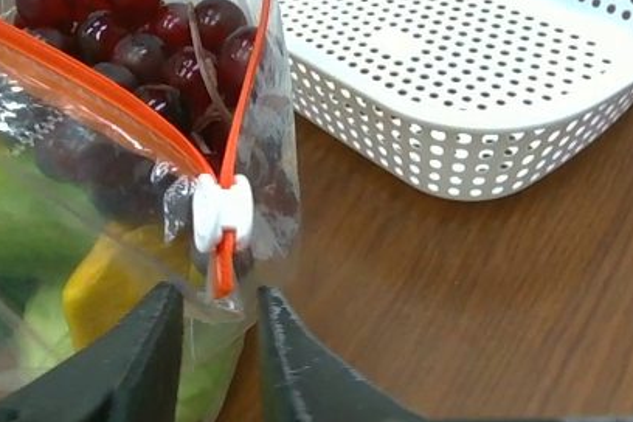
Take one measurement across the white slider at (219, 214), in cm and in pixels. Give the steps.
True size ~ 1.4 cm
Edge pixels: (193, 214), (253, 214)
Apparent size = 253 - 193 = 60 px
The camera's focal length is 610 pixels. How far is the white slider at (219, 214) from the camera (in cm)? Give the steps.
Distance = focal length * true size / apparent size = 610 * 1.4 / 60 = 14.2 cm
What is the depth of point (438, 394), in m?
0.279
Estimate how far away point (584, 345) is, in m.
0.280
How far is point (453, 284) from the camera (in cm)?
31.3
